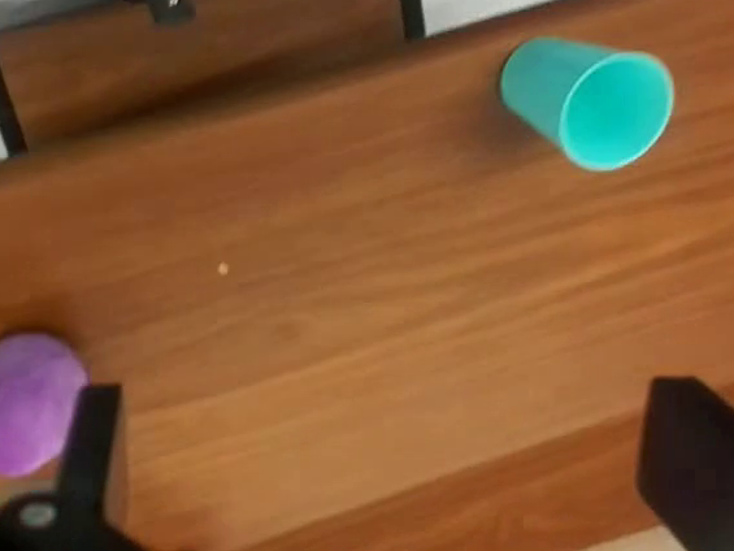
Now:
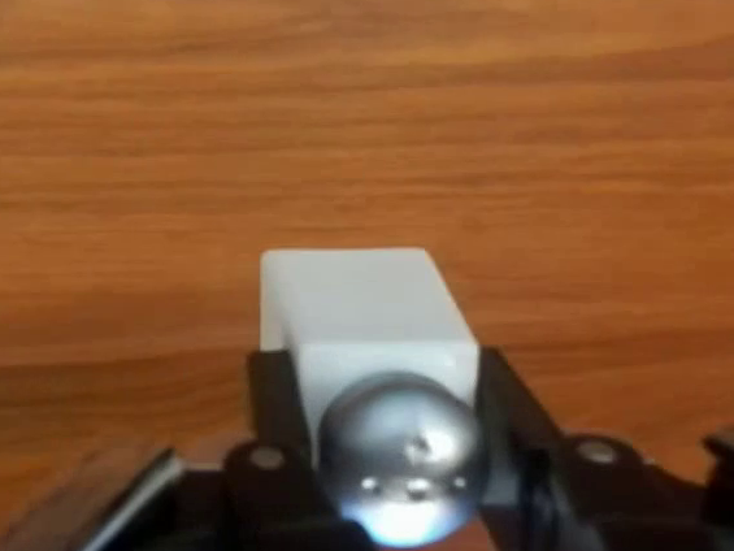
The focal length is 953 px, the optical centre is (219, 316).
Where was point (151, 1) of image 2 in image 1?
[383, 309]
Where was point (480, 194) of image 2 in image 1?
[602, 348]
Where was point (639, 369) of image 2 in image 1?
hidden
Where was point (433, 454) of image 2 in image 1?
moved
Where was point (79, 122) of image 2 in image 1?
[350, 384]
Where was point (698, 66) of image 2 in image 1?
[732, 238]
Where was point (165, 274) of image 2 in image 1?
[414, 447]
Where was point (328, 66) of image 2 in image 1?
[496, 310]
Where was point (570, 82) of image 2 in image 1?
[651, 272]
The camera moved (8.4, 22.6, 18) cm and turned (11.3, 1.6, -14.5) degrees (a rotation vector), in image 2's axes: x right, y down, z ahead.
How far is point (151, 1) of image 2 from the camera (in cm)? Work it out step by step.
Same point in image 1: (383, 309)
Lens distortion: small
With the camera's turn undone = (383, 309) rotated by (-11.3, -1.6, 14.5) degrees = (332, 536)
Shift in y = 536 - 1 = 535 px
Pixels from centre = 536 - 316 = 220 px
Depth = (focal length * move down - pixels from centre * move ahead) / shift = (953 * 22.6 - 220 * 18) / 535 = (21537.8 - 3960) / 535 = 17577.8 / 535 = 32.9 cm
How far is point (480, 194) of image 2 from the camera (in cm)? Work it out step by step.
Same point in image 1: (602, 348)
Lens distortion: small
With the camera's turn undone = (602, 348) rotated by (-11.3, -1.6, 14.5) degrees = (540, 632)
Shift in y = 632 - 194 = 438 px
Pixels from centre = 632 - 316 = 316 px
Depth = (focal length * move down - pixels from centre * move ahead) / shift = (953 * 22.6 - 316 * 18) / 438 = (21537.8 - 5688) / 438 = 15849.8 / 438 = 36.2 cm
